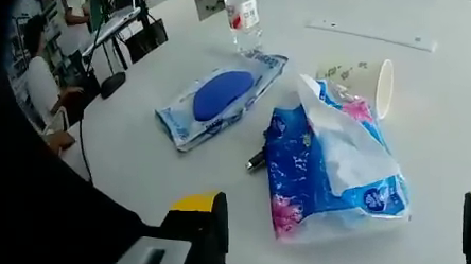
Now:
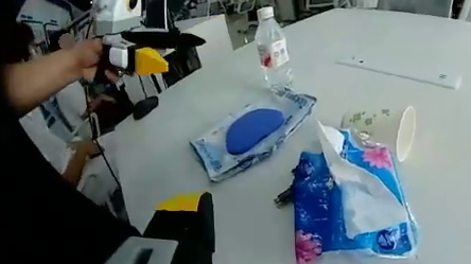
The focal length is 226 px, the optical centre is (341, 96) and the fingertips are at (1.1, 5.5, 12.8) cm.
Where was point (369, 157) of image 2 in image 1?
[348, 111]
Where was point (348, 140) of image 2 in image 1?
[325, 92]
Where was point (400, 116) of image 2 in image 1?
[379, 68]
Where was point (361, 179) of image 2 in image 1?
[343, 128]
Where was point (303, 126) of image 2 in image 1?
[274, 86]
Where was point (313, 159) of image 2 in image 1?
[286, 116]
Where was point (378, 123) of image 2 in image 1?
[355, 76]
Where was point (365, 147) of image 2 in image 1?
[343, 101]
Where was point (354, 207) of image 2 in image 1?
[338, 159]
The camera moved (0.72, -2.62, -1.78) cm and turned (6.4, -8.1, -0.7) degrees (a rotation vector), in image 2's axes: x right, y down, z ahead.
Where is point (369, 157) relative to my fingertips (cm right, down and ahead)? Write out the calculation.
Same point in image 1: (348, 111)
Lens distortion: too large to triangulate
Depth ≈ 23.5 cm
Right of the camera ≈ 3.1 cm
Down from the camera ≈ 6.6 cm
Offset = (right, down, depth) − fingertips = (3.1, 6.6, 23.5) − (1.1, 5.5, 12.8) = (2.0, 1.1, 10.7) cm
Would the fingertips close on that exact spot? no
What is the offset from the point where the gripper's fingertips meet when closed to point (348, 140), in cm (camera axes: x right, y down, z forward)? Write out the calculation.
Same point in image 1: (325, 92)
Lens distortion: small
Corrected for the turn = (325, 92) rotated by (-6.4, 8.1, 0.7) degrees = (357, 117)
Disparity in y = 117 − 140 = -23 px
Pixels from centre = 117 − 96 = 21 px
Depth = (focal length × move down − pixels from centre × move ahead) ÷ disparity = (226 × (-2.62) − 21 × (-1.78)) ÷ (-23) = (-592.12 − (-37.38)) ÷ (-23) = -554.74 ÷ (-23) = 24.1 cm
Right of the camera = (x − centre x) × depth ÷ focal length = (348 − 341) × 24.1 ÷ 226 = 0.7 cm
Down from the camera = (y − centre y) × depth ÷ focal length = (140 − 96) × 24.1 ÷ 226 = 4.7 cm
Offset = (right, down, depth) − fingertips = (0.7, 4.7, 24.1) − (1.1, 5.5, 12.8) = (-0.4, -0.8, 11.3) cm
Would the fingertips close on that exact spot? no
